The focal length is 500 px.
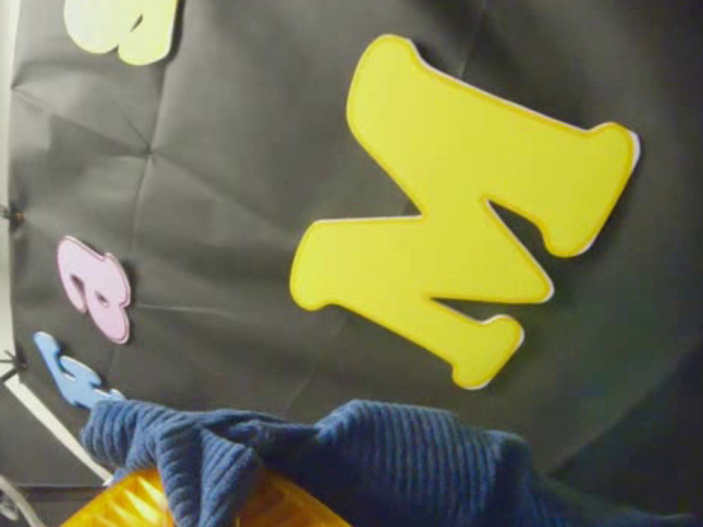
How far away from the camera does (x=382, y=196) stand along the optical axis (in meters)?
0.518

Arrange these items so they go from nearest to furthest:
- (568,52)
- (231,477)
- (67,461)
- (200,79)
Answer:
(231,477), (568,52), (200,79), (67,461)

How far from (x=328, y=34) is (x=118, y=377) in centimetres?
82.0

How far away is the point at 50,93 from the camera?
70.9cm

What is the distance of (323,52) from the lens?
19.26 inches

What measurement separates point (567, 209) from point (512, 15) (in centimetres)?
20.9

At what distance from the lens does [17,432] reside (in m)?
1.016

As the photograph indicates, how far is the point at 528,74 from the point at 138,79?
1.739ft

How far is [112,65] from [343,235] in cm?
46.8

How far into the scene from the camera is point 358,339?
0.592 metres

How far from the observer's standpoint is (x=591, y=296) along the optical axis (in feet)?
1.494

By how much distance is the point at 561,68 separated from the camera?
15.59 inches

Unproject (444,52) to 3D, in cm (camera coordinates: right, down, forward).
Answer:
(10.5, -22.6, 43.3)

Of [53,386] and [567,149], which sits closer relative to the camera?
[567,149]

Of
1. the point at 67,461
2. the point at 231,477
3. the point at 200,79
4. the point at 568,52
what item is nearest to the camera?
the point at 231,477

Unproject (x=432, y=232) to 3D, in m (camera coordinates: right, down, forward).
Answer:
(0.086, -0.035, 0.503)

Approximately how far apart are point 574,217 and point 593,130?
0.303ft

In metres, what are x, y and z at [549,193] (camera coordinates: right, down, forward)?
(0.195, -0.072, 0.441)

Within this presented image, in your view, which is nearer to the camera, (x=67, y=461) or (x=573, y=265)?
(x=573, y=265)

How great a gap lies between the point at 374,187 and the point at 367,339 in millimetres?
207

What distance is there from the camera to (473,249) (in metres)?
0.490

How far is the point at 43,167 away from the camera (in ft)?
2.583

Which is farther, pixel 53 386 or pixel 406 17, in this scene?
pixel 53 386
